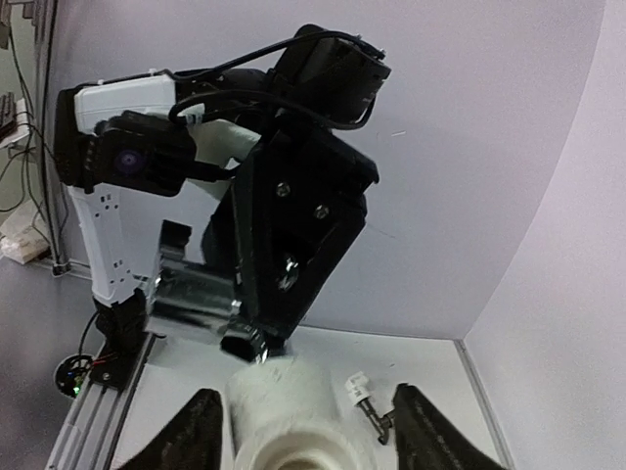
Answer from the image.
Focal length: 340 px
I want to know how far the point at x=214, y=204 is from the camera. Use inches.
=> 24.7
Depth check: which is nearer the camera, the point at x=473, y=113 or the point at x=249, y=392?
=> point at x=249, y=392
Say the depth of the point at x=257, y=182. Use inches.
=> 5.8
